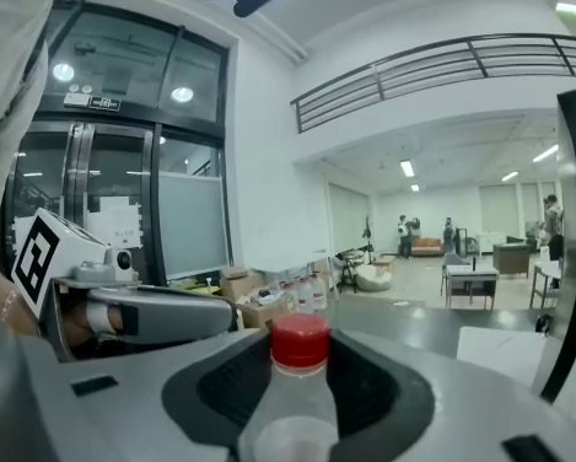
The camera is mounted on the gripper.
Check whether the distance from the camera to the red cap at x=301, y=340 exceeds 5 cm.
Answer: yes
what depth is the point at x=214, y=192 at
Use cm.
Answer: 247.4 cm
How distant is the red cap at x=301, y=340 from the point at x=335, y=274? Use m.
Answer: 4.253 m
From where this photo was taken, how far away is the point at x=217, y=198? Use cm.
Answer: 251.2 cm
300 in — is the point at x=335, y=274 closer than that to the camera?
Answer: yes
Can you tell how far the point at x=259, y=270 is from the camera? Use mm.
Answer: 2208 mm
